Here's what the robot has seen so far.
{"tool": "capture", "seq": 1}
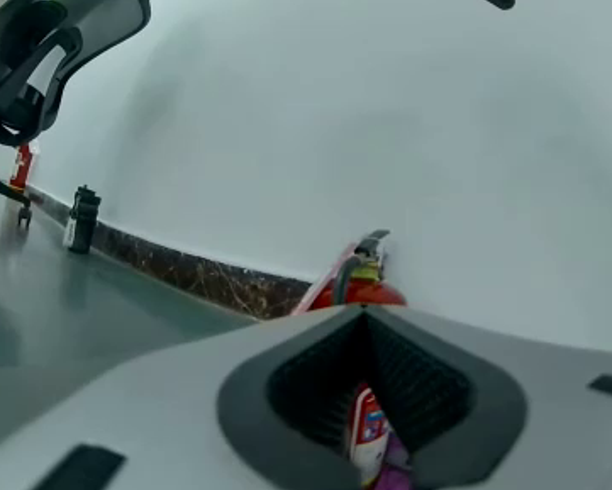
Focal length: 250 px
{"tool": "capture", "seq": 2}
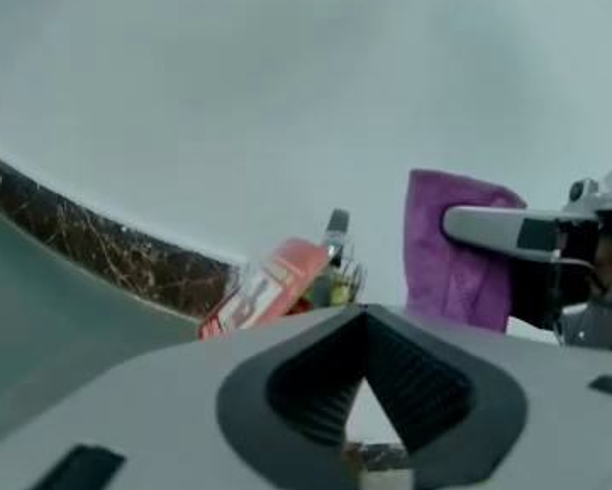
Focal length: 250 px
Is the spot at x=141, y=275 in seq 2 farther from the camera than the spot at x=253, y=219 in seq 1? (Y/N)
N.
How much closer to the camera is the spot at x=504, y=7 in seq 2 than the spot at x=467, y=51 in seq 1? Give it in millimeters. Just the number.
125
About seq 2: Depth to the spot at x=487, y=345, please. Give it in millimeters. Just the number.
70
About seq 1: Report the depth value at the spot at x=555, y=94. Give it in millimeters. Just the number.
294
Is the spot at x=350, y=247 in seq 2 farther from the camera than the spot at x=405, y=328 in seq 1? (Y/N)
Y.
